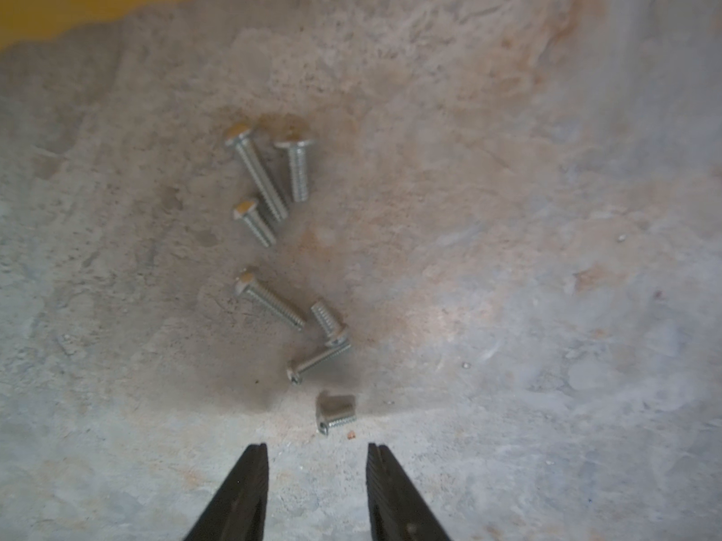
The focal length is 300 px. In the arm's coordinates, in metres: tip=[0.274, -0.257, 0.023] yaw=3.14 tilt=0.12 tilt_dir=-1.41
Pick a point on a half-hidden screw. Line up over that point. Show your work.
Half-hidden screw: pixel (245, 213)
Going straight down, the gripper lands at: (323, 427)
Gap right in the picture ~ -0.019 m
Gap up in the picture ~ 0.069 m
Picture right, in the arm's axes = (cos(yaw), sin(yaw)) = (cos(3.14), sin(3.14)) = (-1.000, 0.002)
Picture up, in the arm's axes = (-sin(yaw), cos(yaw)) = (-0.002, -1.000)
Move = gap right * picture right + gap up * picture up = -0.019 * (-1.000, 0.002) + 0.069 * (-0.002, -1.000) = (0.019, -0.069) m
Goal = tip + move = (0.274, -0.257) + (0.019, -0.069) = (0.293, -0.326) m
Distance to move = sqrt(0.019**2 + (-0.069)**2) = 0.072 m
Lined up before the move (within 0.02 m)? 0.072 >= 0.02, so no
